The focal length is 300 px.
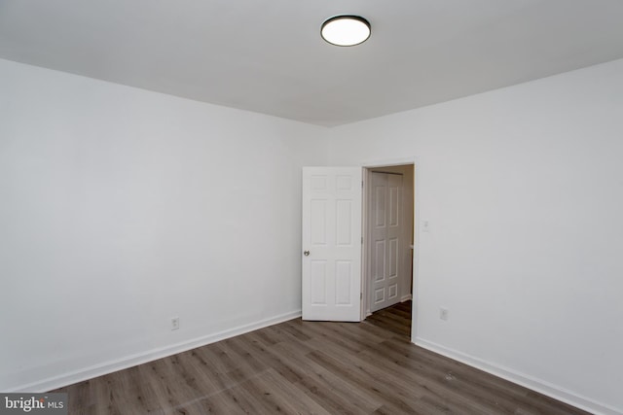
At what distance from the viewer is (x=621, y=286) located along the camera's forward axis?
86.7 inches

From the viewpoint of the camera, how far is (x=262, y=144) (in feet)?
12.3

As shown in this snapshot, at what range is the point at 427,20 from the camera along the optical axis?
68.6 inches

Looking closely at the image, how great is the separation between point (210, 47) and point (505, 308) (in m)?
3.27

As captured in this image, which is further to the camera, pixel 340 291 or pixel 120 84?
pixel 340 291

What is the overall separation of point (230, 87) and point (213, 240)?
5.33ft

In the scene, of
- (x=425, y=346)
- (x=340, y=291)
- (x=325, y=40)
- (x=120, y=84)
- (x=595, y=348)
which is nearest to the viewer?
(x=325, y=40)

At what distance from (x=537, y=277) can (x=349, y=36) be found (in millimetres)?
2483

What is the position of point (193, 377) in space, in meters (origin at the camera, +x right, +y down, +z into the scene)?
(-1.05, 1.51, 2.67)

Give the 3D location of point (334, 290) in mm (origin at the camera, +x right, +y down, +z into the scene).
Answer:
(304, 1099, 3998)

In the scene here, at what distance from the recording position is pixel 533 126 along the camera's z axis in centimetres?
259

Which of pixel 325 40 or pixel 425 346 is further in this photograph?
pixel 425 346

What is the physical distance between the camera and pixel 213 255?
3371 mm

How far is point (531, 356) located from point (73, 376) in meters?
3.92

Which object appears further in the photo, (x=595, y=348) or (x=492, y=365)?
(x=492, y=365)

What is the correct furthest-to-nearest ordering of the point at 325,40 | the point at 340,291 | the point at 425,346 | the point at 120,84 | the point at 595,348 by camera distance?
the point at 340,291 > the point at 425,346 > the point at 120,84 > the point at 595,348 > the point at 325,40

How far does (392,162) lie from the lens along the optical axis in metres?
3.66

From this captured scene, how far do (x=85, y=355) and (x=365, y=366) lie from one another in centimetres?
251

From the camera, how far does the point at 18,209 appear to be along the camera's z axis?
237cm

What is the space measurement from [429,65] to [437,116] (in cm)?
102

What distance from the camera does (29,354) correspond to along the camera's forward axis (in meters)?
2.41

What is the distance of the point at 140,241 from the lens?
2.91 meters

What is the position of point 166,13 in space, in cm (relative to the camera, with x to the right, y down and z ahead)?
(-82, -110, 170)
